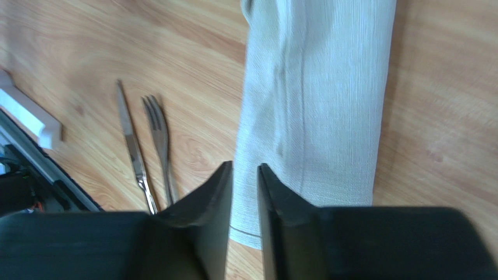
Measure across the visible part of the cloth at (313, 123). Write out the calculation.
Physical size ~ 9.3 cm
Edges: (240, 120), (380, 127)
Size in pixels = sqrt((380 - 240)**2 + (127 - 120)**2) = 140 px
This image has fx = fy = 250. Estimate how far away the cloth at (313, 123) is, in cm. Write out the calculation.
Distance from the camera = focal length * physical size / size in pixels = 250 * 9.3 / 140 = 16.6 cm
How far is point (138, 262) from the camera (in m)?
0.04
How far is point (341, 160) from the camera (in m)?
0.16
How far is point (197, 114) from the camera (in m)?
0.23
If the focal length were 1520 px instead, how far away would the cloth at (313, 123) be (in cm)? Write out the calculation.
Distance from the camera = focal length * physical size / size in pixels = 1520 * 9.3 / 140 = 101.0 cm
